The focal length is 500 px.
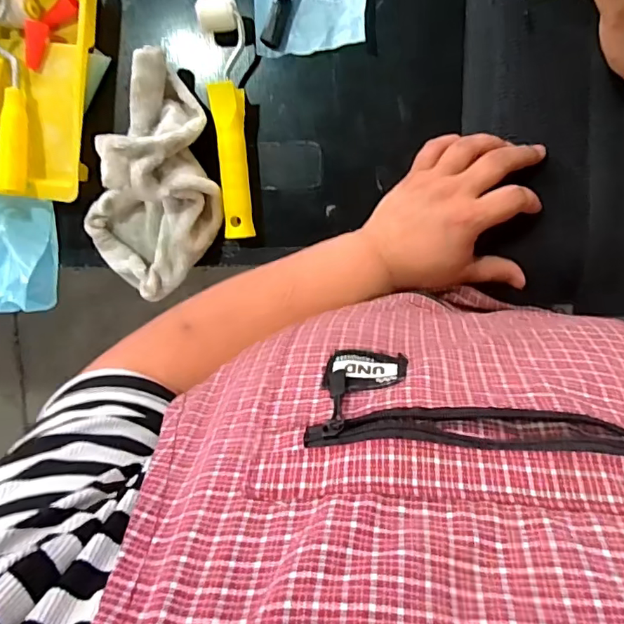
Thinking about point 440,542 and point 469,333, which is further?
point 469,333

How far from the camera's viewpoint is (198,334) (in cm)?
33.1

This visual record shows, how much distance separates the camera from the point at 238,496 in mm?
192

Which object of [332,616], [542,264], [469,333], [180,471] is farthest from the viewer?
[542,264]

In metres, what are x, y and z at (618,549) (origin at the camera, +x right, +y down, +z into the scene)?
(0.098, 0.074, 0.163)

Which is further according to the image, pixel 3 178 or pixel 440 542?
pixel 3 178

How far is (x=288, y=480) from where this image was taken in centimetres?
19.3

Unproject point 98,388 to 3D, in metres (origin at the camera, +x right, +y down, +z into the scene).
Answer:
(-0.123, 0.043, 0.300)

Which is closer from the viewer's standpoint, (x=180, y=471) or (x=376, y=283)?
(x=180, y=471)

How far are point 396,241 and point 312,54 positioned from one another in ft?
0.60

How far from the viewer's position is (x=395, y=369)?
0.769 feet

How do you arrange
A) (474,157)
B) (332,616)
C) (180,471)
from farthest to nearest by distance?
(474,157) > (180,471) > (332,616)

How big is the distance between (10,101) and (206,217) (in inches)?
7.84

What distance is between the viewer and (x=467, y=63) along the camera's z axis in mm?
405

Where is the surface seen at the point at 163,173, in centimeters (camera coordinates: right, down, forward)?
(-12.4, -11.8, 41.8)

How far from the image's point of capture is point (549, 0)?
0.38m

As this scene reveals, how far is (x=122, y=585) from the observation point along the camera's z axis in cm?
17.1

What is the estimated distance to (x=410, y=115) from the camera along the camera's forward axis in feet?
1.39

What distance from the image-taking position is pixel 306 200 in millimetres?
448

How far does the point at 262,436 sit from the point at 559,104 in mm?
362

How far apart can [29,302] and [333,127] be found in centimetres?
33.0

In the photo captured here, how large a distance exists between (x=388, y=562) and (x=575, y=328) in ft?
0.55
